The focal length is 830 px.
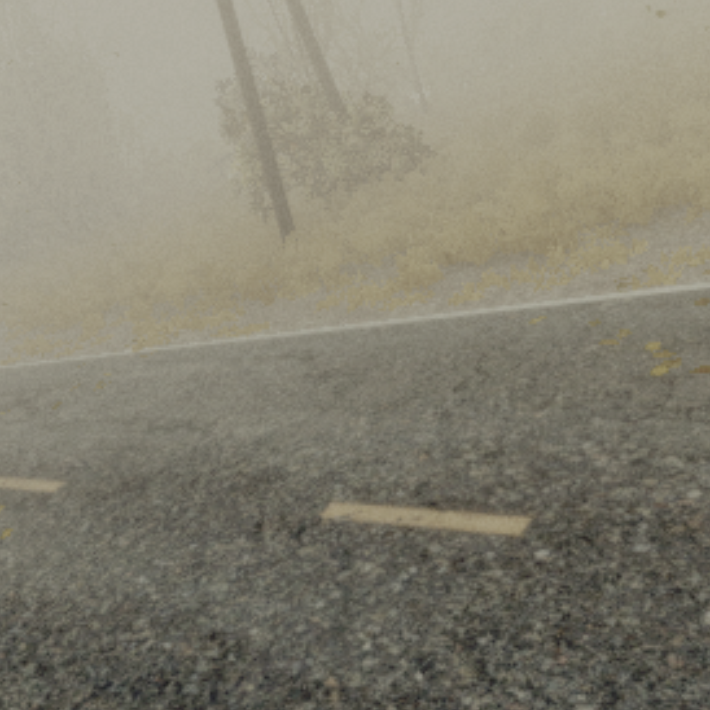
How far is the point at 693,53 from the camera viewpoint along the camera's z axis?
1688 cm

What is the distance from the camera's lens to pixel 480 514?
5.14 metres

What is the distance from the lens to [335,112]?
56.9 feet

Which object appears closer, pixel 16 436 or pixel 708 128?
pixel 16 436

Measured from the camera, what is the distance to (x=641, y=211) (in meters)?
9.88

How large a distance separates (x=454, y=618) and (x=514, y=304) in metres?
5.15

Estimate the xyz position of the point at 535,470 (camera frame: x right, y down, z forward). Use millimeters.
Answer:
(1118, 763, 5434)

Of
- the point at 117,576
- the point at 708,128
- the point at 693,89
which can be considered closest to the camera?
the point at 117,576

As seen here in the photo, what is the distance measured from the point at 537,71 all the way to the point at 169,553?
809 inches

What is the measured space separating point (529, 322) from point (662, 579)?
404 cm

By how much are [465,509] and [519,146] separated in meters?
12.3

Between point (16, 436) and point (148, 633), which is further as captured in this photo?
point (16, 436)

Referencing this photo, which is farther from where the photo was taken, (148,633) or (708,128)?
(708,128)

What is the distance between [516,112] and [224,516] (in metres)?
13.8

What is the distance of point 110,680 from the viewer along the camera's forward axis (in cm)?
477

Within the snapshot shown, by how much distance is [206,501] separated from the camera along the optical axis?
21.5 ft

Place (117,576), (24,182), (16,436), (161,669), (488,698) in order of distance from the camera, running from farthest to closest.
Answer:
(24,182)
(16,436)
(117,576)
(161,669)
(488,698)

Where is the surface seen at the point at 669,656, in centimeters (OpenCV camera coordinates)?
(135, 133, 369)

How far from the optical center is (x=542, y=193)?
11.5 meters

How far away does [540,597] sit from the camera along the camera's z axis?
4.29m

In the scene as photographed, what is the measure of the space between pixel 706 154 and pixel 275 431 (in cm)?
660

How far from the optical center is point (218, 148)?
32338 mm

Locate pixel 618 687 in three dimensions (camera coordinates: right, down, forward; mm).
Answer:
(1117, 1451, 3609)
